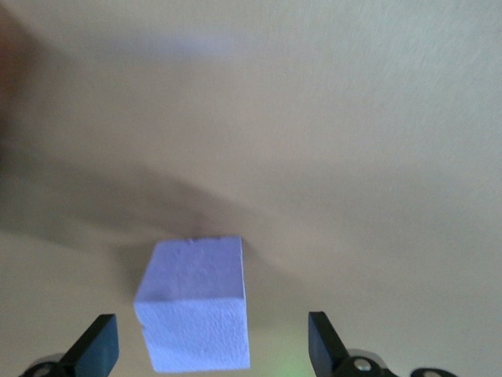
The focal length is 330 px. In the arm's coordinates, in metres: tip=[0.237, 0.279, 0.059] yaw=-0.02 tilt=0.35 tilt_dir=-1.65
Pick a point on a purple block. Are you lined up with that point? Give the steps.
Purple block: pixel (189, 300)
Where the gripper would land: (214, 311)
Error right in the picture ≈ -0.012 m
Error up in the picture ≈ 0.007 m
Picture right, in the arm's axes = (cos(yaw), sin(yaw)) = (cos(-0.02), sin(-0.02)) = (1.000, -0.020)
Picture up, in the arm's axes = (-sin(yaw), cos(yaw)) = (0.020, 1.000)
Move = error right * picture right + error up * picture up = -0.012 * (1.000, -0.020) + 0.007 * (0.020, 1.000) = (-0.012, 0.007) m
Goal = tip + move = (0.237, 0.279) + (-0.012, 0.007) = (0.225, 0.286) m
Length of the move = sqrt((-0.012)^2 + 0.007^2) = 0.014 m
Lined up (within 0.02 m)? 0.014 < 0.02, so yes
